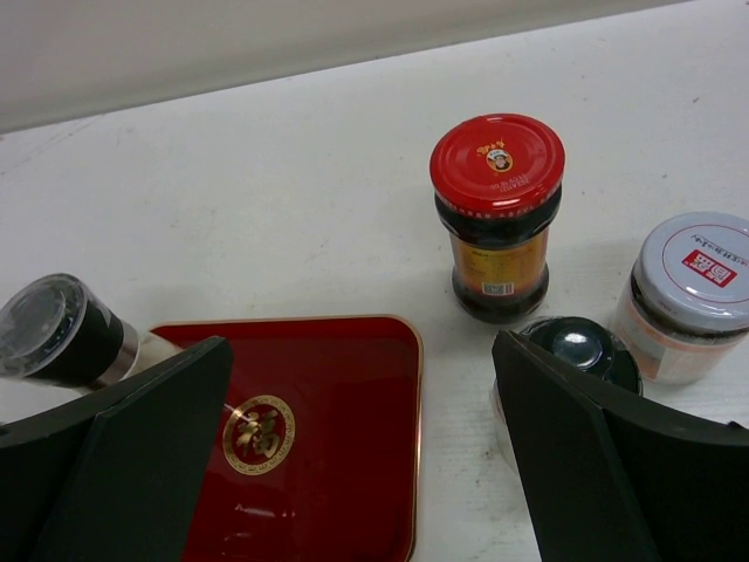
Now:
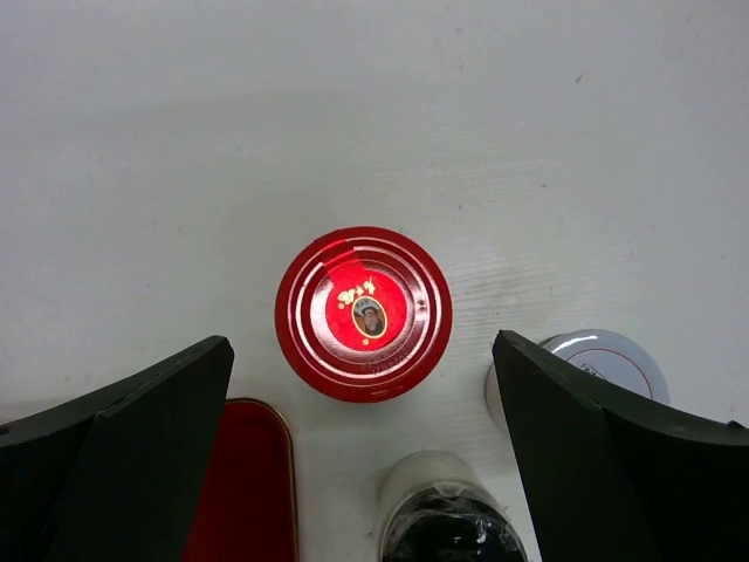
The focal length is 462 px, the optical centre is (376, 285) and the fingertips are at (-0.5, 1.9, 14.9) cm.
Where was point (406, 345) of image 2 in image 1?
[527, 175]
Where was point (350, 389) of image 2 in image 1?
[482, 201]
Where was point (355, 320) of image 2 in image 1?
[488, 162]
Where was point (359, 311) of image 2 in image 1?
[492, 157]
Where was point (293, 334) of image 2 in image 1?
[443, 172]
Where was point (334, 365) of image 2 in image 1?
[471, 187]
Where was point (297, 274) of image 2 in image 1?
[448, 139]
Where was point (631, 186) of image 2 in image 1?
out of view
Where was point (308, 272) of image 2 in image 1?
[456, 137]
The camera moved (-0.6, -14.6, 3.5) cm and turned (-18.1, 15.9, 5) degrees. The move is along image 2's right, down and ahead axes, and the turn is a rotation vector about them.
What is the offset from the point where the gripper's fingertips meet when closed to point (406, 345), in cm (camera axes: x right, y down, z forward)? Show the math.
In image 1: (527, 175)
Lens distortion: small
Without the rotation = (527, 175) rotated by (18.1, -15.9, -5) degrees = (386, 3)
Disparity in y = 3 - 345 = -342 px
Pixels from centre = 3 - 285 = -282 px
Depth = (focal length * move down - pixels from centre * move ahead) / disparity = (462 * (-14.6) - (-282) * 3.5) / (-342) = (-6745.2 - (-987)) / (-342) = -5758.2 / (-342) = 16.8 cm
Right of the camera = (x - centre x) * depth / focal length = (406 - 376) * 16.8 / 462 = 1.1 cm
Down from the camera = (y - centre y) * depth / focal length = (345 - 285) * 16.8 / 462 = 2.2 cm
From the fingertips = (right, down, depth) - fingertips = (1.1, 2.2, 16.8) - (-0.5, 1.9, 14.9) = (1.6, 0.3, 1.9) cm
Between the fingers? maybe
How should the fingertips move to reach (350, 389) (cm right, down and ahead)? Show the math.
In image 1: (482, 201)
Lens distortion: small
Without the rotation = (482, 201) rotated by (18.1, -15.9, -5) degrees = (340, 34)
Disparity in y = 34 - 389 = -355 px
Pixels from centre = 34 - 285 = -251 px
Depth = (focal length * move down - pixels from centre * move ahead) / disparity = (462 * (-14.6) - (-251) * 3.5) / (-355) = (-6745.2 - (-878.5)) / (-355) = -5866.7 / (-355) = 16.5 cm
Right of the camera = (x - centre x) * depth / focal length = (350 - 376) * 16.5 / 462 = -0.9 cm
Down from the camera = (y - centre y) * depth / focal length = (389 - 285) * 16.5 / 462 = 3.7 cm
From the fingertips = (right, down, depth) - fingertips = (-0.9, 3.7, 16.5) - (-0.5, 1.9, 14.9) = (-0.4, 1.8, 1.6) cm
Between the fingers? no
